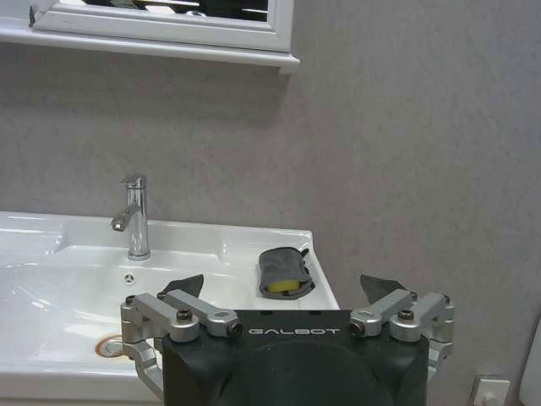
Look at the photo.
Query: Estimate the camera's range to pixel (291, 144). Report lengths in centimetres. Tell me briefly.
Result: Pixel (291, 144) has a depth from the camera of 78.3cm.
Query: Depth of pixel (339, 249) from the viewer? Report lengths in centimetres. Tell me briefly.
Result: From where the picture was taken, pixel (339, 249) is about 85.5cm away.
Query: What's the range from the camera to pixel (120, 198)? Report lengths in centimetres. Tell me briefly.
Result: The distance between the lens and pixel (120, 198) is 79.7cm.
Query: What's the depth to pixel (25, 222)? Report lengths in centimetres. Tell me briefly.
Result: The distance from the camera to pixel (25, 222) is 76.6cm.
